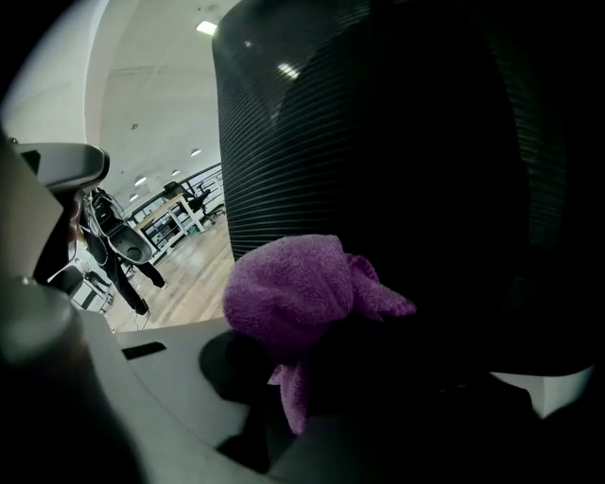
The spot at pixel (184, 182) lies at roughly 2.624 metres from the camera.
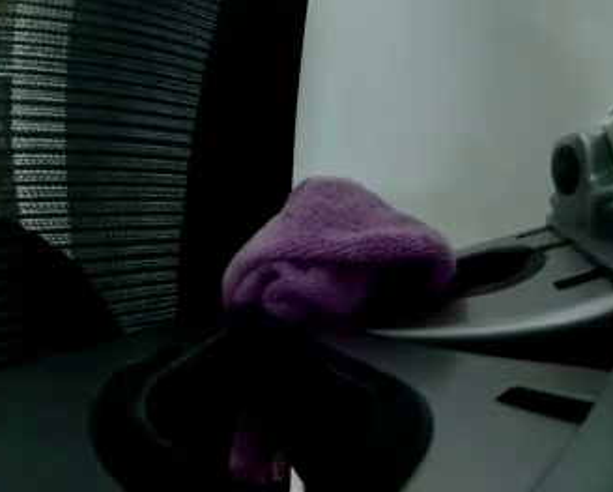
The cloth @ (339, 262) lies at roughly 0.109 metres from the camera.
